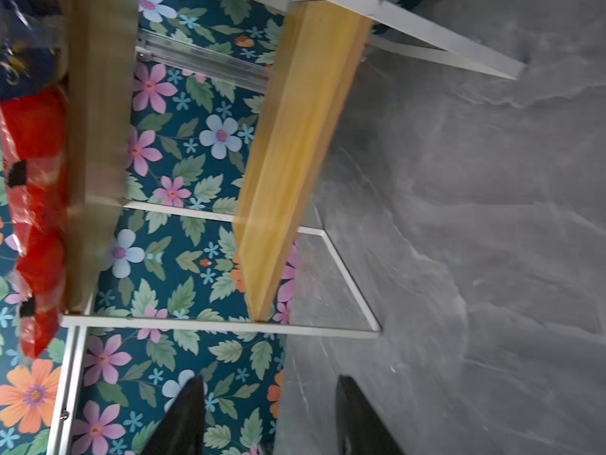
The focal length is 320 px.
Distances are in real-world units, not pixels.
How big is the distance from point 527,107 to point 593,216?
9.7 cm

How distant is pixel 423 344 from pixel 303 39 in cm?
31.1

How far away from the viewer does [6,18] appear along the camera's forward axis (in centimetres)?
12.6

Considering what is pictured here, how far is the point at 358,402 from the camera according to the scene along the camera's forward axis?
0.273ft

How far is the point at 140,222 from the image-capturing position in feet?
1.973

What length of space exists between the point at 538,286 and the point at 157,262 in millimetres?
590

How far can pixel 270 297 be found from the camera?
1.057 ft

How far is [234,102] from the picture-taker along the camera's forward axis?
2.196 feet

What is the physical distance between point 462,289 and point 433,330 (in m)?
0.051

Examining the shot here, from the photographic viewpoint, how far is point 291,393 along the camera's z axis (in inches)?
23.72

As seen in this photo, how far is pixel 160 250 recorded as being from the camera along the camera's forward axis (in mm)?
620

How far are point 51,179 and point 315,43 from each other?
228 mm

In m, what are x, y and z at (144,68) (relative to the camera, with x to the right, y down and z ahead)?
(-0.317, -0.297, 0.585)

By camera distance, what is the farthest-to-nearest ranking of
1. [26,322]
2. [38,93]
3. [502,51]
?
[502,51]
[26,322]
[38,93]

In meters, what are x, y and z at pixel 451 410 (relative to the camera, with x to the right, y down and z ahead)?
(0.130, 0.153, 0.311)

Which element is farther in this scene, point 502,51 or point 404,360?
point 404,360

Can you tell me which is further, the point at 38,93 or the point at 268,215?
the point at 268,215

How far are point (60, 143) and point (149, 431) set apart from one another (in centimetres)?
63.7

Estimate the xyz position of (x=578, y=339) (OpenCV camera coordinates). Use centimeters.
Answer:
(17.8, 6.8, 23.5)

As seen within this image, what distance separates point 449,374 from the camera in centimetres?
31.6

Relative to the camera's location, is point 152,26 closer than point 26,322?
No

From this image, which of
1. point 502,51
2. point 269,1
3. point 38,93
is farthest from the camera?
point 269,1

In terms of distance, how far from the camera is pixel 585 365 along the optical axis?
0.754ft
